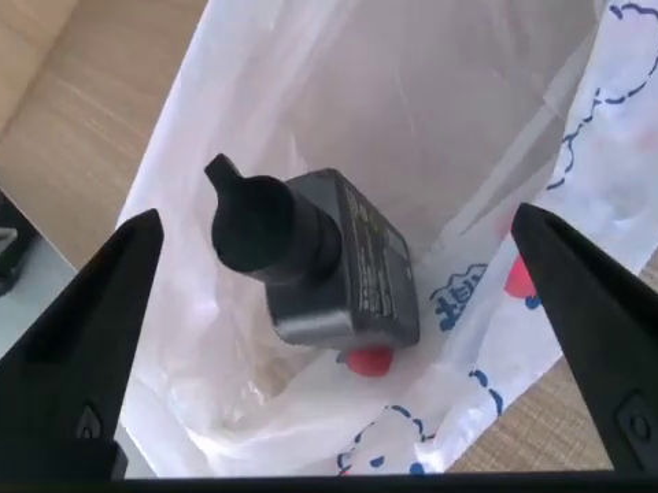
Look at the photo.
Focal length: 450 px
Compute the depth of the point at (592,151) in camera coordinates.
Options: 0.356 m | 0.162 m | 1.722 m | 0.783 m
0.162 m
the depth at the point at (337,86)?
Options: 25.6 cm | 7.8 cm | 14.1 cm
25.6 cm
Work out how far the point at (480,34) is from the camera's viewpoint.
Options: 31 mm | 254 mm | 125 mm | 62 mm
254 mm
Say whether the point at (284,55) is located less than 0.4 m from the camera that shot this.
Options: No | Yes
Yes
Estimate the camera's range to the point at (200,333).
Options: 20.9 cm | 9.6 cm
20.9 cm
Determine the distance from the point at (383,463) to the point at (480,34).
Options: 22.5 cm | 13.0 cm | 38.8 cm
22.5 cm
